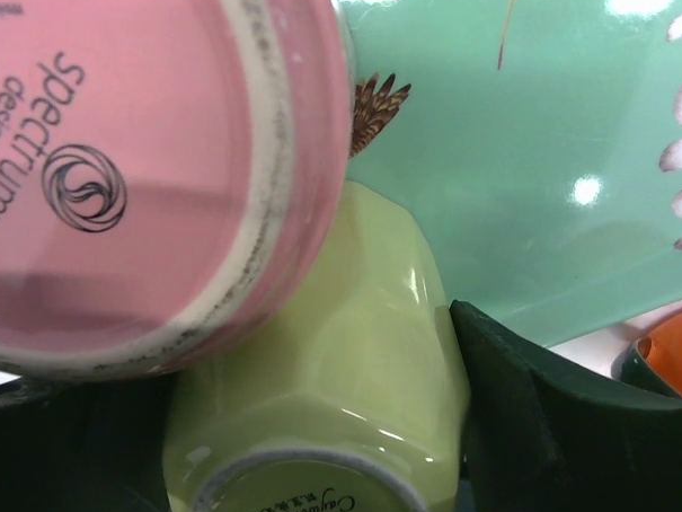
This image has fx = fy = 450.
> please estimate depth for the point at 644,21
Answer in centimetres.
14.7 centimetres.
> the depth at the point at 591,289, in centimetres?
18.5 centimetres.
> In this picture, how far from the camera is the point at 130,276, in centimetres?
6.3 centimetres.
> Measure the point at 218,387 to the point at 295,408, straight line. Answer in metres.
0.017 metres.
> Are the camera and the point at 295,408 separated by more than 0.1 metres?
No.
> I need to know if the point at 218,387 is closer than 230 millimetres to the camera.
Yes.
